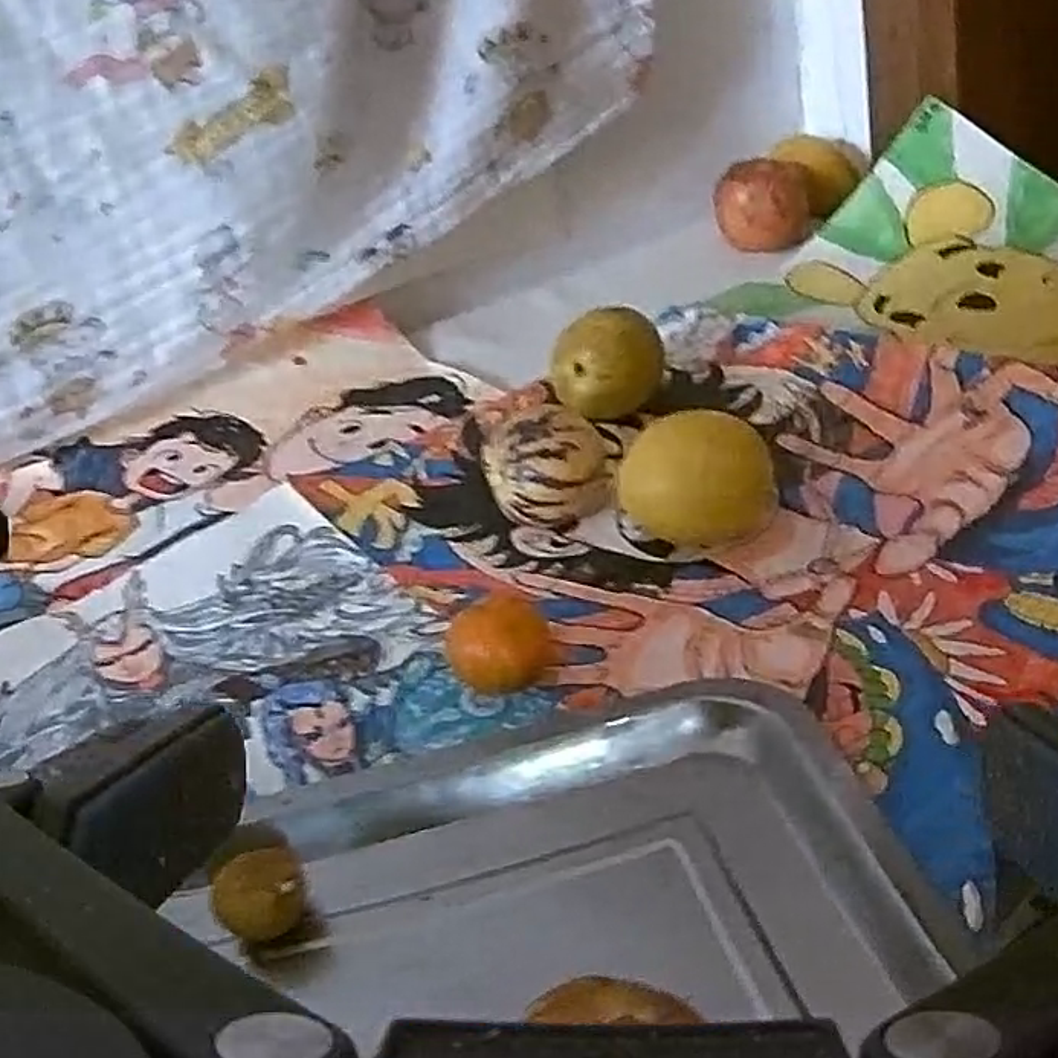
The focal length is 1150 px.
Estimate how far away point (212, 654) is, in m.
0.43
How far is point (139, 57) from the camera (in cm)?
51.1
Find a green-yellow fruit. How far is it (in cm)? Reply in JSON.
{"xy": [602, 359], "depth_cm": 54.1}
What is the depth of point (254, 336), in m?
0.62
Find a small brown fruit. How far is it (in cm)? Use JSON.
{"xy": [260, 893], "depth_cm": 30.0}
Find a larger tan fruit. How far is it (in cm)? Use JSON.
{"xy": [614, 1000], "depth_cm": 24.0}
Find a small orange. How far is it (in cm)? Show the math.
Pixel: (495, 640)
Edge pixels: (455, 675), (543, 617)
Span in the image = √((543 − 455)² + (675 − 617)²) = 105 px
True span ≈ 3.7 cm
Distance from the camera = focal length × true span ÷ span in the image = 1150 × 3.7 ÷ 105 = 40.5 cm
